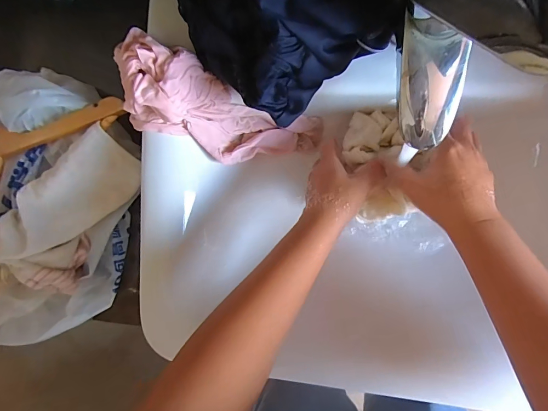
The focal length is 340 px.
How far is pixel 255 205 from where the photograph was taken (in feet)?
1.445

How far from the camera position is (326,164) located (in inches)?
14.33

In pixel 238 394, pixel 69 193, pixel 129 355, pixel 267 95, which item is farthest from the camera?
pixel 129 355

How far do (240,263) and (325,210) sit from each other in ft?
0.512

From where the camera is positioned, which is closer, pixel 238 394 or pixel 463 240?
pixel 238 394

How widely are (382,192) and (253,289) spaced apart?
191 mm

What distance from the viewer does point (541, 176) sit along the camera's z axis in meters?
0.414

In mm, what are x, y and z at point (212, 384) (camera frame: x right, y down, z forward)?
(-45, 132, 250)

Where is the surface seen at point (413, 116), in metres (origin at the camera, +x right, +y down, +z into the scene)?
(0.116, -0.074, 0.279)

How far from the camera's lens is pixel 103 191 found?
45.1 cm

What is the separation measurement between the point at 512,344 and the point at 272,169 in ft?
1.006

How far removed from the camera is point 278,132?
41.6 cm

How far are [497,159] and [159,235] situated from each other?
17.78 inches

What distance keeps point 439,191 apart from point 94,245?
1.437ft

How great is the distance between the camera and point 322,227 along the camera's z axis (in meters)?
0.321

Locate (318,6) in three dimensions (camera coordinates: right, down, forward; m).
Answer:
(0.033, -0.146, 0.247)

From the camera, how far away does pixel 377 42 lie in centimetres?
29.5

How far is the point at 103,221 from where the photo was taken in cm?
46.4

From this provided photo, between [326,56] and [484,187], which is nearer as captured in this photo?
[326,56]

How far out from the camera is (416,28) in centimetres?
23.2

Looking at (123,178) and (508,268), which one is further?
(123,178)

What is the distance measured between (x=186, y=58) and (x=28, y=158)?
0.312m

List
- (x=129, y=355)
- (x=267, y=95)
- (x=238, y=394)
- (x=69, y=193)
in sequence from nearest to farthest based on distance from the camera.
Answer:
(x=238, y=394) < (x=267, y=95) < (x=69, y=193) < (x=129, y=355)
